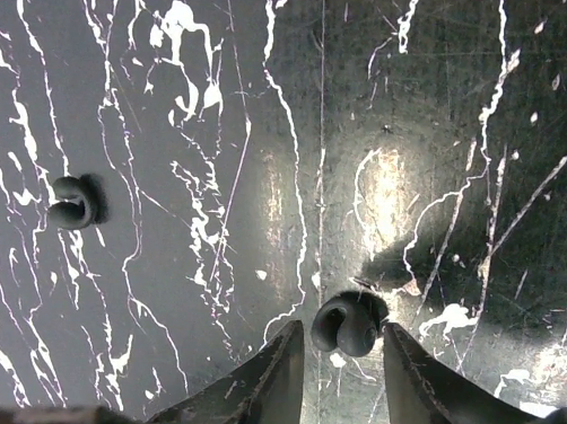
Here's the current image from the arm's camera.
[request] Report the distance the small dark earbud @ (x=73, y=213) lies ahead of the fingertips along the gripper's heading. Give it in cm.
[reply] Still 8.3 centimetres.
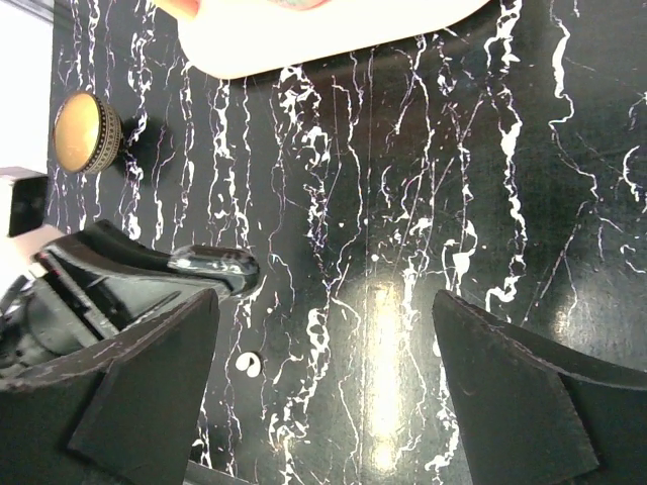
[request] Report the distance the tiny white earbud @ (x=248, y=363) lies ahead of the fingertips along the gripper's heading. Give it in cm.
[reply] Still 10.4 centimetres.
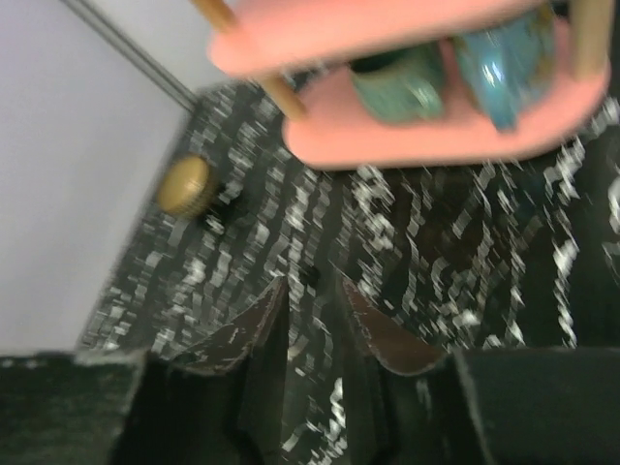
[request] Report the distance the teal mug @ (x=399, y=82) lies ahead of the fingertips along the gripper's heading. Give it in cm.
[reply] Still 29.5 centimetres.
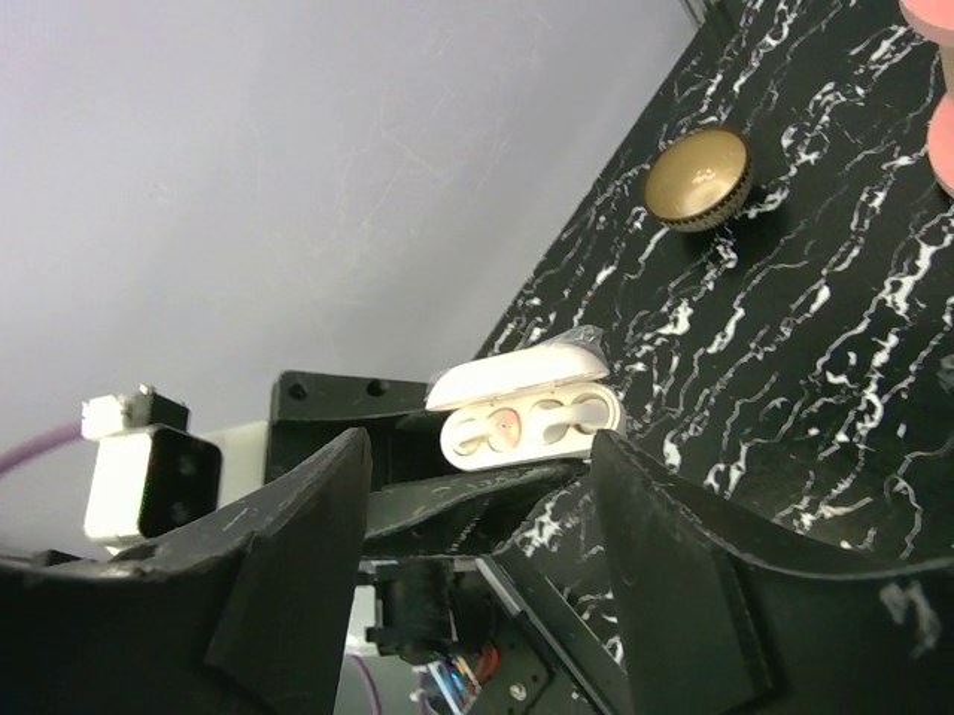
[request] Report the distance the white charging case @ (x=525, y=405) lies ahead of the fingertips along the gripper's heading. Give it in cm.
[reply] Still 3.9 centimetres.
